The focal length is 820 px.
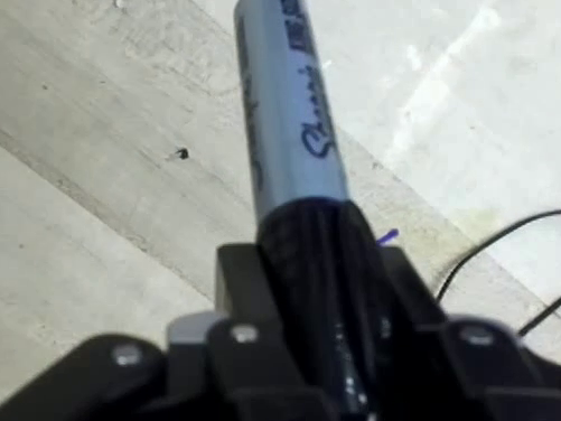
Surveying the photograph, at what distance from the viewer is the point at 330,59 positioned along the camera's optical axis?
13.88 inches

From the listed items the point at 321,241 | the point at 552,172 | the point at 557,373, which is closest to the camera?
the point at 557,373

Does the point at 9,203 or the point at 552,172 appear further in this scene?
the point at 552,172

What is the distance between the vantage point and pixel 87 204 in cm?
32.1

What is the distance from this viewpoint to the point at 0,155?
1.006ft

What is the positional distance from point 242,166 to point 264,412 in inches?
9.77

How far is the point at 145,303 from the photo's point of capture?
13.18 inches

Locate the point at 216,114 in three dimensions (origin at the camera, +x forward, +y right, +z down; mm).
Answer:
(337, -27, -39)

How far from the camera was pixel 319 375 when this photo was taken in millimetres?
137

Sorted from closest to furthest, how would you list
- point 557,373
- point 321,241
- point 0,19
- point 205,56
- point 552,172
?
point 557,373
point 321,241
point 0,19
point 205,56
point 552,172

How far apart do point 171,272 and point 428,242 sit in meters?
0.119

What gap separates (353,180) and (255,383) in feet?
0.841

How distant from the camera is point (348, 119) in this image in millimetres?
359

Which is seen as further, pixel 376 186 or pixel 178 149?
pixel 376 186

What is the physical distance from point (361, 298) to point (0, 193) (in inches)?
7.92

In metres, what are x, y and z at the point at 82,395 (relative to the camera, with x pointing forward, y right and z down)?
(0.106, -0.026, 0.025)

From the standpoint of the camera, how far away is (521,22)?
38.4 centimetres

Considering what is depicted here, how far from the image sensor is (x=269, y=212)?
0.548ft

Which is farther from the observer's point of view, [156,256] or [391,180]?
[391,180]

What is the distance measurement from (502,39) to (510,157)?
0.053 metres

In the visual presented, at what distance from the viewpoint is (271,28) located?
0.675 ft

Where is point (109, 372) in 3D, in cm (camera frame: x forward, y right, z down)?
(11.2, -2.4, 2.3)

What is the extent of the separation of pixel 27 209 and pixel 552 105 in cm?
24.1
